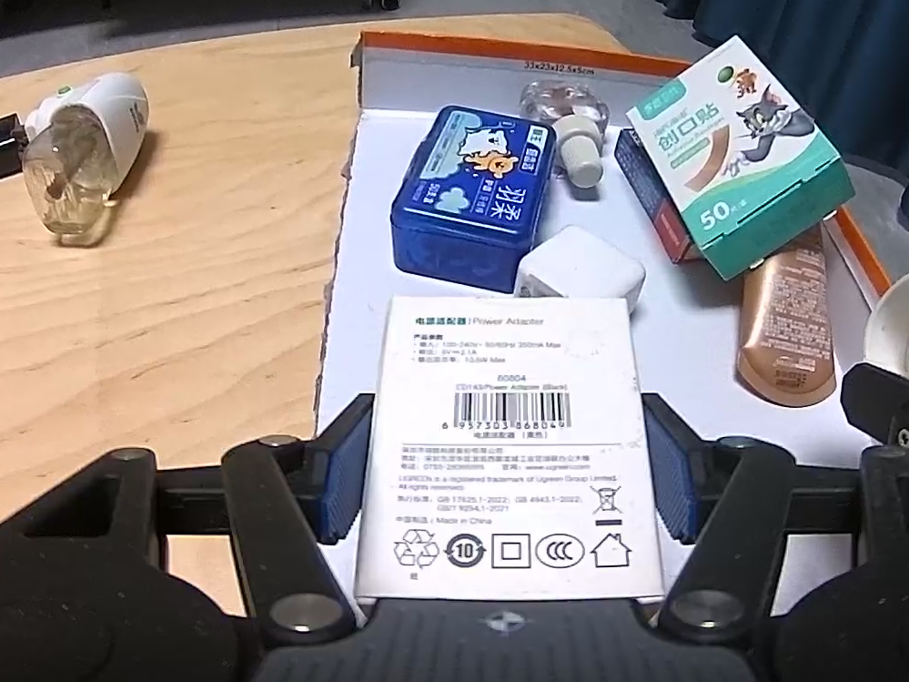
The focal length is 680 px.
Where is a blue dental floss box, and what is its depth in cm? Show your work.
Location: (469, 201)
Endpoints: (403, 181), (540, 212)
Size in pixels = √((540 - 403)² + (212 - 181)²) = 140 px
Real size ≈ 5.9 cm
Distance from the camera = focal length · real size / size in pixels = 680 · 5.9 / 140 = 28.7 cm
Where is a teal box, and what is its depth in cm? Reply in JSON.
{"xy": [747, 168], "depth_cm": 26.9}
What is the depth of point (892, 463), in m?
0.09
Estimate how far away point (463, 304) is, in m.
0.16
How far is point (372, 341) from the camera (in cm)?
26.3
